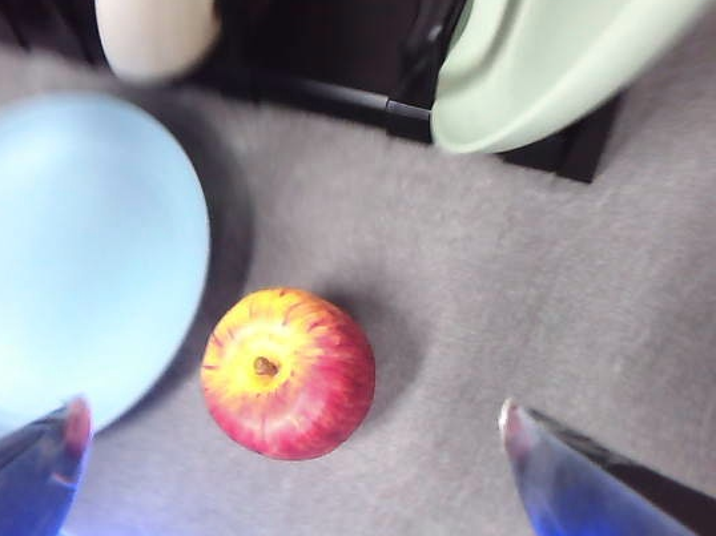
- How far laterally do the gripper fingers have to travel to be aligned with the apple seen at <286, 374> (meters)?
= 0.005 left
- How far forward must the end effector still travel before its fingertips come level with the apple seen at <286, 374> (meters)? Digits only.
= 0.085
- Teleop check — nudging the hand 0.094 m forward, would it still be short of the blue plate seen at <37, 264>? (yes/no)
= yes
- Operator question: is the blue plate seen at <37, 264> on the right of the gripper? (yes/no)
= no
